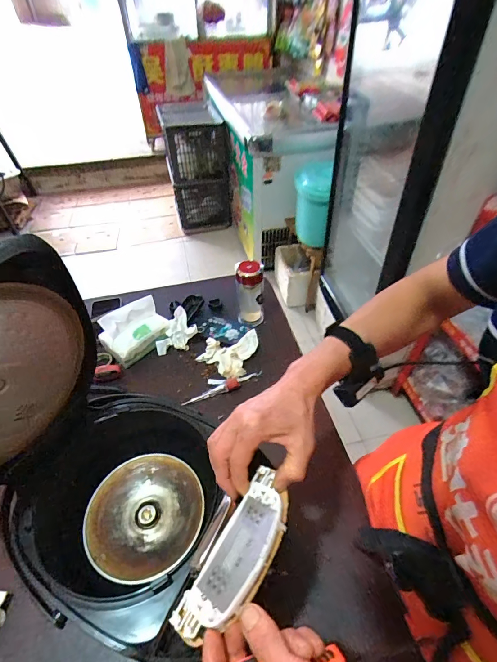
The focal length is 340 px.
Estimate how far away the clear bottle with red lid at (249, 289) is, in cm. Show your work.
Edges: (249, 260), (249, 325)
Physical span ≈ 15.7 cm
Apparent span = 325 - 260 = 65 px
Depth = focal length · physical span / apparent span = 340 · 15.7 / 65 = 82.1 cm
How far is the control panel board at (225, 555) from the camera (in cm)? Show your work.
Edges: (273, 470), (186, 645)
Physical span ≈ 19.5 cm
Apparent span = √((273 - 186)² + (645 - 470)²) = 195 px
Depth = focal length · physical span / apparent span = 340 · 19.5 / 195 = 34.0 cm
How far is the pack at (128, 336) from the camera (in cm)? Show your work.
Edges: (101, 344), (155, 307)
Physical span ≈ 15.2 cm
Apparent span = √((155 - 101)² + (344 - 307)²) = 65 px
Depth = focal length · physical span / apparent span = 340 · 15.2 / 65 = 79.5 cm
